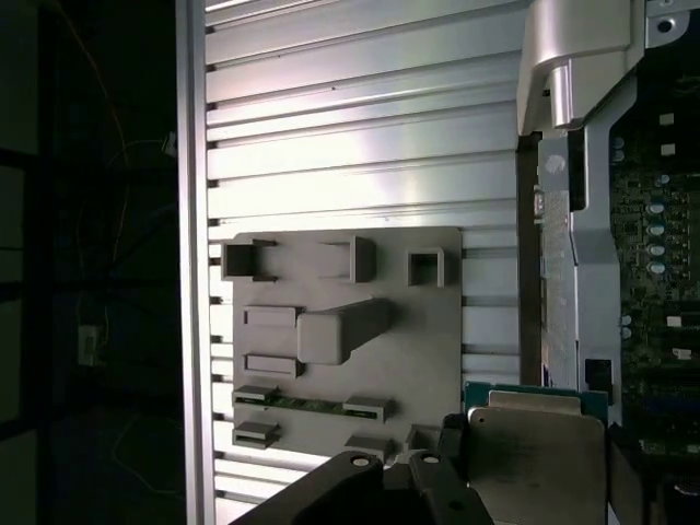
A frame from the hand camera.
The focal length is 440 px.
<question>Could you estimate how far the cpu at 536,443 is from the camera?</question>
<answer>~5.9 in.</answer>
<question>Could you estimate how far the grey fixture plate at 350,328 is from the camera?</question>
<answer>~9.4 in.</answer>
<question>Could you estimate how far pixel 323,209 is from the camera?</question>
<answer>~14.3 in.</answer>
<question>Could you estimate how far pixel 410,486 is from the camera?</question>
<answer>~4.6 in.</answer>
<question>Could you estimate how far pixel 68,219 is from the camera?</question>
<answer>~70.7 in.</answer>
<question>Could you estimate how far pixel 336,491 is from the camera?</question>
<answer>~4.1 in.</answer>
